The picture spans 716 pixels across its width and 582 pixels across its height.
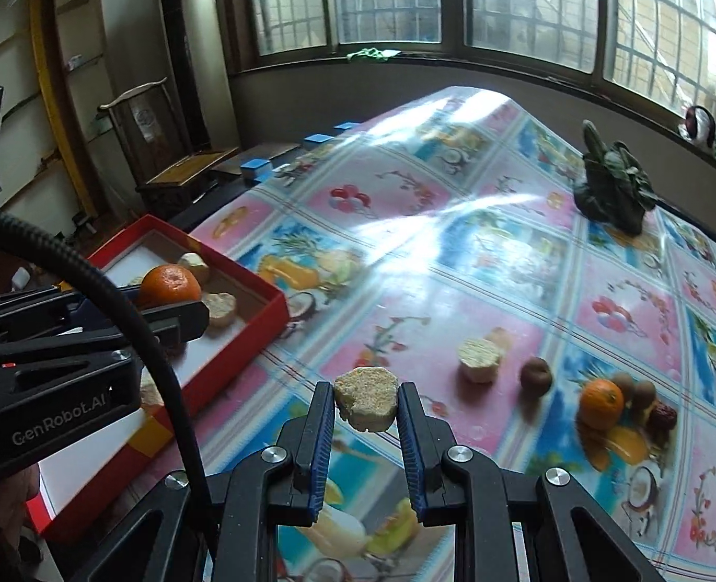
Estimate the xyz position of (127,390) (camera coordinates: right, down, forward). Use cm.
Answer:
(-6.7, 2.8, 7.2)

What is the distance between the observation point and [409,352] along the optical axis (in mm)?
218

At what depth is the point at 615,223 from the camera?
12.96 inches

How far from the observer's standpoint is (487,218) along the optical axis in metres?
0.33

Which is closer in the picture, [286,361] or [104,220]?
[286,361]

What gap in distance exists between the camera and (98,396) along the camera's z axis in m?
0.06

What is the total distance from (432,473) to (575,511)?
0.04 meters

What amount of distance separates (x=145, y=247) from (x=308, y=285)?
0.23 m

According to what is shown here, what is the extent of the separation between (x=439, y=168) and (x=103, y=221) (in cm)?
187.8

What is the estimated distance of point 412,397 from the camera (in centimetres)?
10.4

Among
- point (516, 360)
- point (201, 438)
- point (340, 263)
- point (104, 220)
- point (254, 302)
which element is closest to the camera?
point (201, 438)

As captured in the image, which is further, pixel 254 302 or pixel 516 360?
pixel 254 302

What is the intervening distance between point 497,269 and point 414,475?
23.8 centimetres

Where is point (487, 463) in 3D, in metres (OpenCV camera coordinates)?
(0.033, 0.043, 0.068)

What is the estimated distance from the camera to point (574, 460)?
0.15m

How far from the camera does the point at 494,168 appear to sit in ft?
1.28

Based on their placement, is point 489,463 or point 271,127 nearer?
point 489,463

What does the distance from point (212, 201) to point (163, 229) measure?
98mm

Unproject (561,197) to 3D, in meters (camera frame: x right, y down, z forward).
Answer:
(0.284, -0.135, 0.374)

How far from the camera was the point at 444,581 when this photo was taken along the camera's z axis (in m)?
0.11

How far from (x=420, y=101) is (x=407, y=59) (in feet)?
3.00

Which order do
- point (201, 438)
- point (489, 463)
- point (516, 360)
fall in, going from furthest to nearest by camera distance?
point (516, 360), point (201, 438), point (489, 463)

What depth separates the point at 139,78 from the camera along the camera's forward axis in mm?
1200
